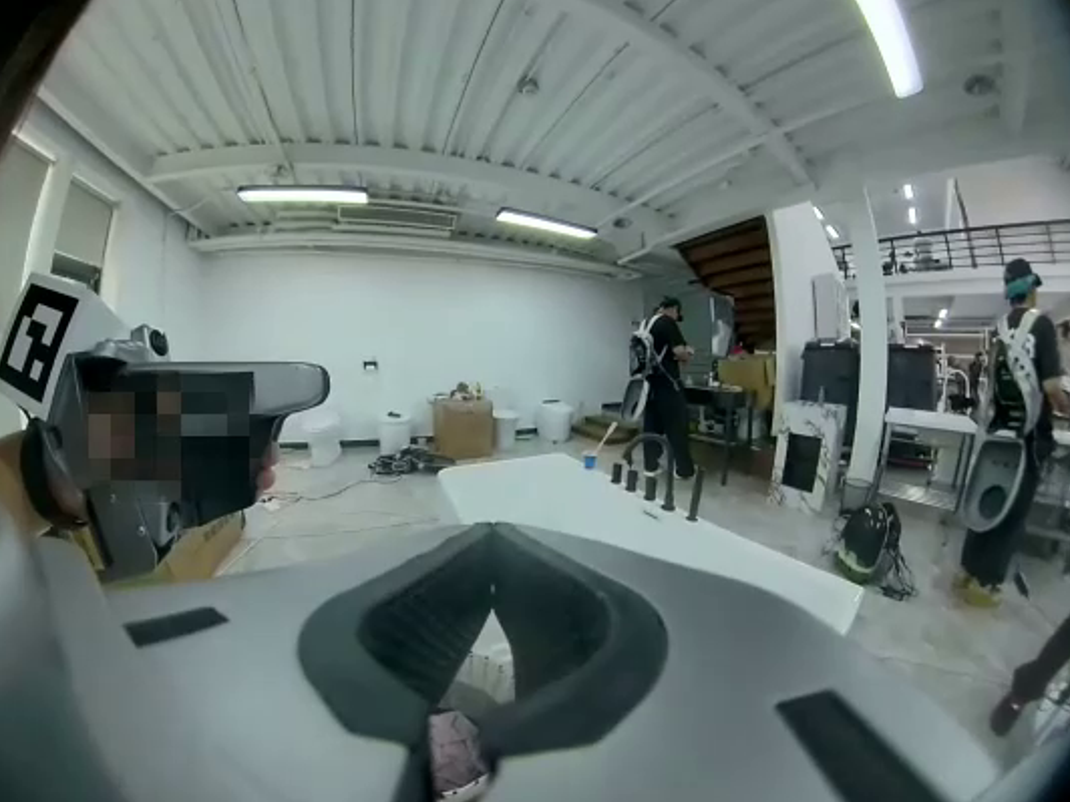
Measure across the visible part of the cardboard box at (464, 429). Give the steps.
Physical span ≈ 63.9 cm
Edges: (435, 429), (493, 429)
Apparent span = 493 - 435 = 58 px
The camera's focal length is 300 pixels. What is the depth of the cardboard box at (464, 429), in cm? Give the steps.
Distance from the camera = focal length * physical span / apparent span = 300 * 63.9 / 58 = 330.5 cm
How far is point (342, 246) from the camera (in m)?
3.318
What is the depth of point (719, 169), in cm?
205.9
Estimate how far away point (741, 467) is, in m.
2.486
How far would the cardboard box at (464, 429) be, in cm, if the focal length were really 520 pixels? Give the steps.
Distance from the camera = focal length * physical span / apparent span = 520 * 63.9 / 58 = 572.9 cm
